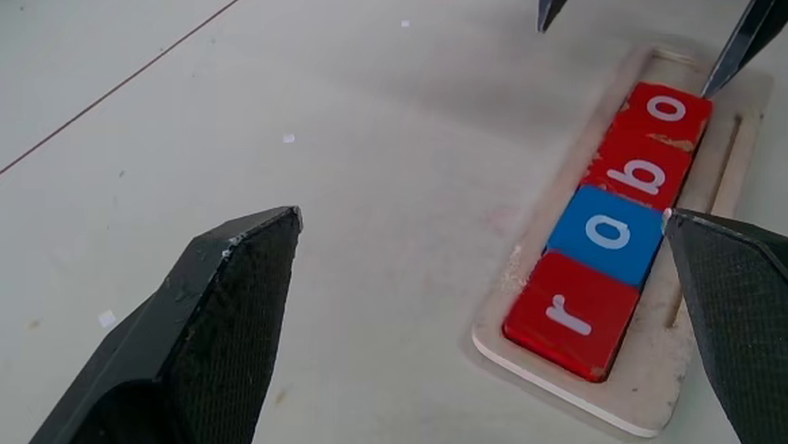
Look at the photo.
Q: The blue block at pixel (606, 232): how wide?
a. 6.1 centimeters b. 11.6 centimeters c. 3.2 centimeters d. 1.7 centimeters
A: c
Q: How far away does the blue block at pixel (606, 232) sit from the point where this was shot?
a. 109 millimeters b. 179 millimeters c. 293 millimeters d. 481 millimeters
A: b
